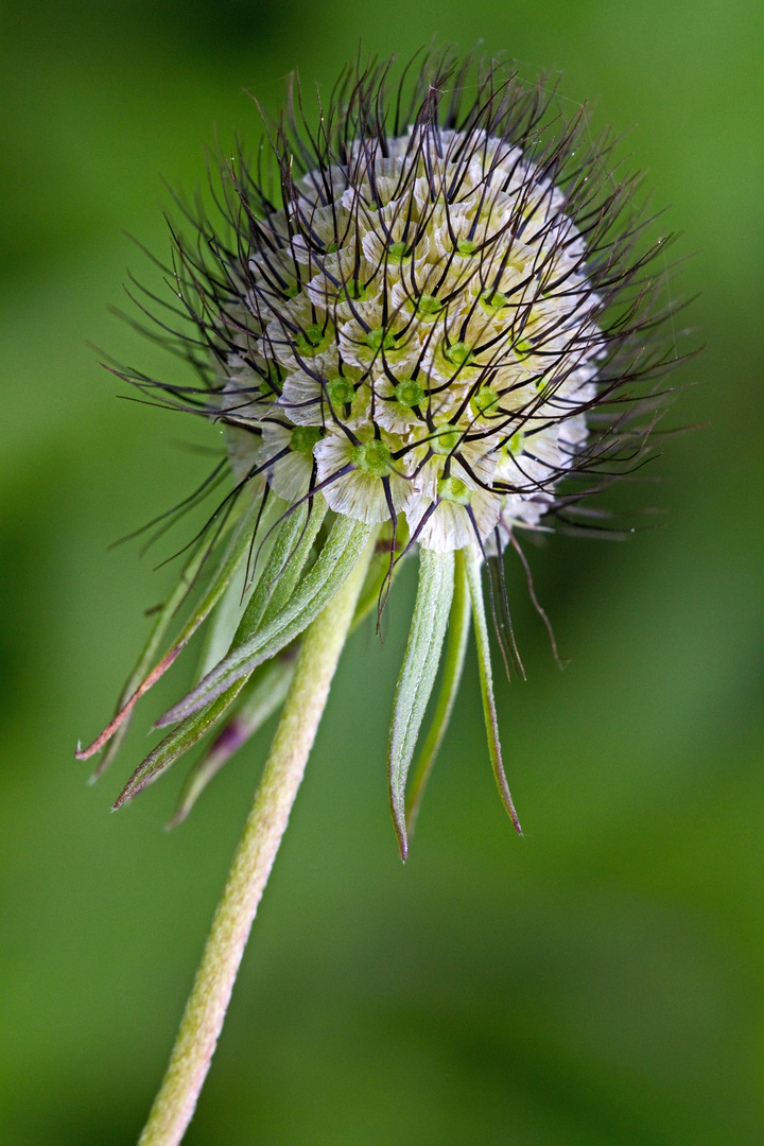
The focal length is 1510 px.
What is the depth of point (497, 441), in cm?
6.5
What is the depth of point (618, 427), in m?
0.07
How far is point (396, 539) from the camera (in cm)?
6.5
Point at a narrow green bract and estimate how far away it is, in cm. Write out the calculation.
Position in the image: (417, 675)
Endpoints: (403, 858), (440, 554)
Apparent size = √((440 - 403)² + (858 - 554)²) = 306 px
Physical size ≈ 1.2 cm
Depth = focal length · physical size / apparent size = 1510 · 1.2 / 306 = 5.9 cm
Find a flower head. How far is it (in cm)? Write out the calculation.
Position in the image: (403, 380)
Endpoints: (186, 810), (513, 75)
Apparent size = √((513 - 186)² + (810 - 75)²) = 804 px
Physical size ≈ 3.5 cm
Depth = focal length · physical size / apparent size = 1510 · 3.5 / 804 = 6.6 cm
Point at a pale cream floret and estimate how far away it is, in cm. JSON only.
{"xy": [358, 482], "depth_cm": 6.3}
